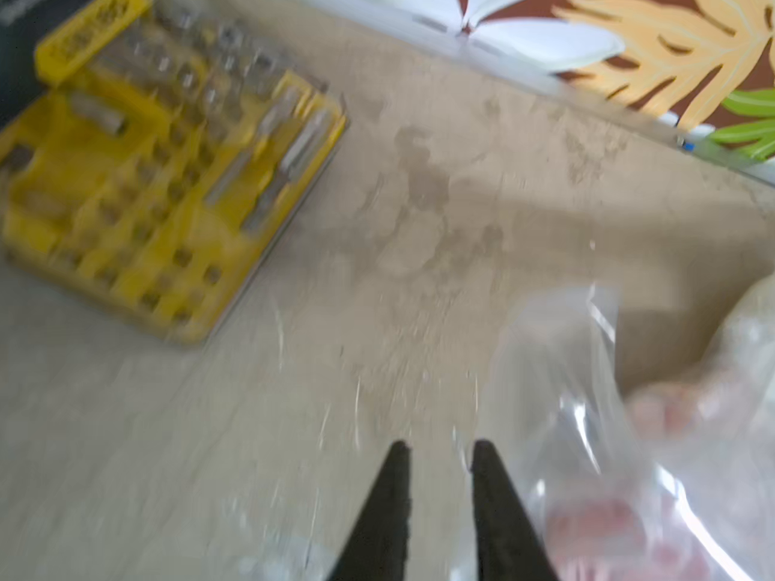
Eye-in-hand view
Operator: By how much should the gripper move forward to bring its tips level with the yellow bit case near (124, 181) (mm)?
Robot: about 64 millimetres
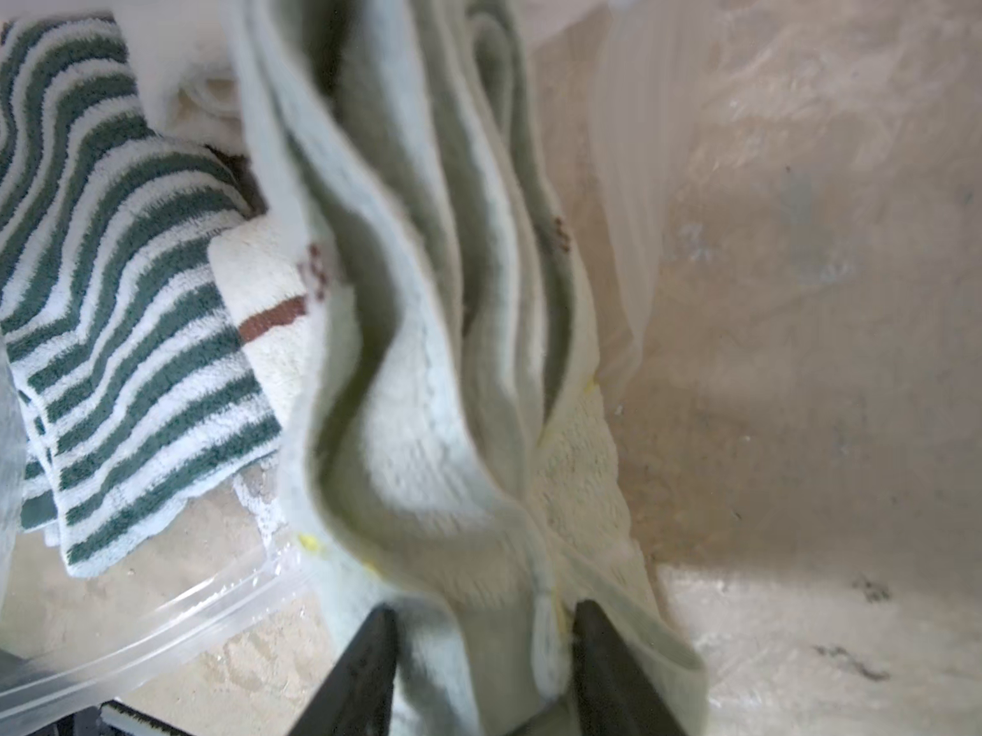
Operator: By how much should the gripper move forward to bring its tips level with the green-striped towel near (125, 331) (mm)?
Robot: about 79 millimetres
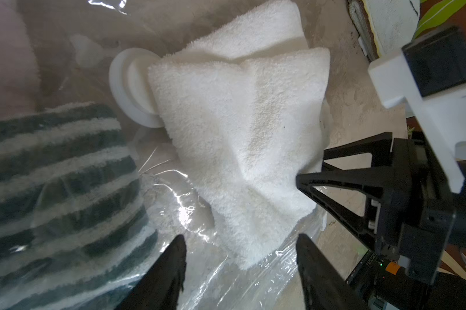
Operator: By how much should the gripper move forward to bring its tips level with the round valve cap near (127, 92) (mm)?
Robot: about 63 millimetres
